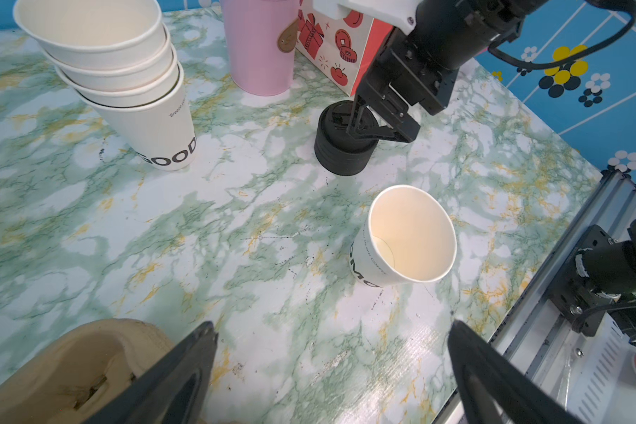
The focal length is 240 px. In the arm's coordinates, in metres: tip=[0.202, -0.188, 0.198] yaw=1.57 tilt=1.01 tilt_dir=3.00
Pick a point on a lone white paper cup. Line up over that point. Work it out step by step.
Lone white paper cup: pixel (406, 239)
Where the gripper would land: (290, 340)
Gap right in the picture ≈ 0.128 m
Gap up in the picture ≈ 0.097 m
Picture right, in the arm's axes = (cos(yaw), sin(yaw)) = (cos(1.57), sin(1.57)) = (0.001, 1.000)
Picture up, in the arm's axes = (-sin(yaw), cos(yaw)) = (-1.000, 0.001)
Move = gap right × picture right + gap up × picture up = 0.128 × (0.001, 1.000) + 0.097 × (-1.000, 0.001) = (-0.097, 0.128) m
New position = tip + move = (0.202, -0.188) + (-0.097, 0.128) = (0.105, -0.060) m
Length of the move = √((-0.097)² + 0.128²) = 0.161 m
Lined up before moving (within 0.02 m)? 0.161 ≥ 0.02, so no
